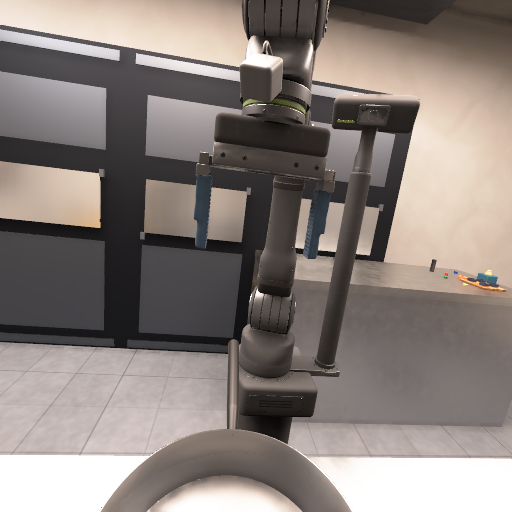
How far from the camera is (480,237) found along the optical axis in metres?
3.016

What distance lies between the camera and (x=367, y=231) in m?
2.254

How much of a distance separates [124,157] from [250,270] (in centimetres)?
119.5

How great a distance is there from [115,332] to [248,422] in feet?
5.971

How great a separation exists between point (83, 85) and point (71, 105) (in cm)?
14.9

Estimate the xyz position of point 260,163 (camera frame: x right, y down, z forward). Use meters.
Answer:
(0.004, -0.089, 0.280)

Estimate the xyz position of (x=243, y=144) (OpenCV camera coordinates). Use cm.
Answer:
(-1.2, -10.5, 27.5)

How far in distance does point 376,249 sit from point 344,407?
120.3cm

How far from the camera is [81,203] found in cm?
199.5

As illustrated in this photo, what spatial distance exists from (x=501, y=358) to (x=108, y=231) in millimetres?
2732

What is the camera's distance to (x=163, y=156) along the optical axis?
2.017m

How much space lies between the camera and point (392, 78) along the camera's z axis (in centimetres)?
257.8

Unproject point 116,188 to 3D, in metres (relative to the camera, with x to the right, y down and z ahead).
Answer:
(-0.973, -0.471, 2.037)

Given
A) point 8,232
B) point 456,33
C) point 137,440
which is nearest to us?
point 137,440

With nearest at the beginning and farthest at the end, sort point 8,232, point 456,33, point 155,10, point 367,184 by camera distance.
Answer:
1. point 367,184
2. point 8,232
3. point 155,10
4. point 456,33

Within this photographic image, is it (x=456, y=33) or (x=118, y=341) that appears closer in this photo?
(x=118, y=341)

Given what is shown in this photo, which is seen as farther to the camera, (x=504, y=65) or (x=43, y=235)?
(x=504, y=65)

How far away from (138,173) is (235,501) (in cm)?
203.3

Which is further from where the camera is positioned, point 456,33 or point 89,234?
point 456,33

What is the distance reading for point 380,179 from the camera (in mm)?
2211

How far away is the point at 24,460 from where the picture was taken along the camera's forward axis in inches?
16.16

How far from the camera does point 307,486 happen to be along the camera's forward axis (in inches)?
15.07

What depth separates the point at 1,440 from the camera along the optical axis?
1.425m
